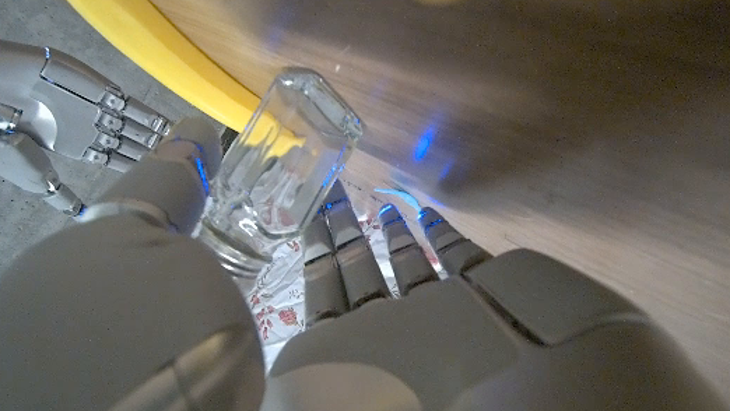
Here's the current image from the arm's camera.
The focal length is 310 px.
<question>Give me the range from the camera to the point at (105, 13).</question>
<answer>About 177 millimeters</answer>
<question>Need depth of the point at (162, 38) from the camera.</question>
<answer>About 206 millimeters</answer>
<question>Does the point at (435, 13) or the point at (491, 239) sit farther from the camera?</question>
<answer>The point at (491, 239)</answer>
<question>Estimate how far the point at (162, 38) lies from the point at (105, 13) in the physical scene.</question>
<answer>About 32 millimeters</answer>
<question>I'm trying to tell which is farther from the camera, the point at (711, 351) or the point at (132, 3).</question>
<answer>The point at (132, 3)</answer>
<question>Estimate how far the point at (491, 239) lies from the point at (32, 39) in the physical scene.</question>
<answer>About 916 millimeters</answer>
